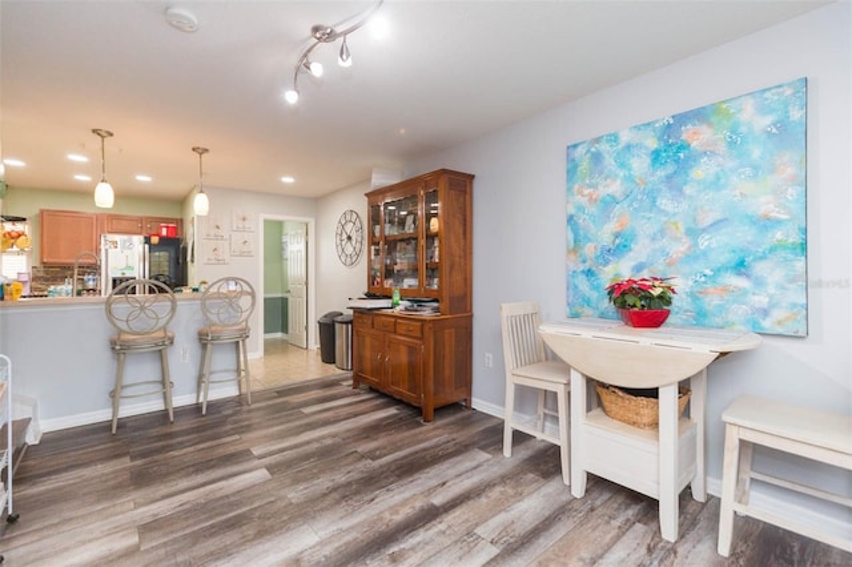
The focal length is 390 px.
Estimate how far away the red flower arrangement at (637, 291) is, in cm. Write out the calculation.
Endpoints: (606, 293), (677, 293)
Physical size ≈ 36.5 cm
Size in the image = 677 - 606 = 71 px
Distance = focal length × physical size / size in the image = 390 × 36.5 / 71 = 200.5 cm
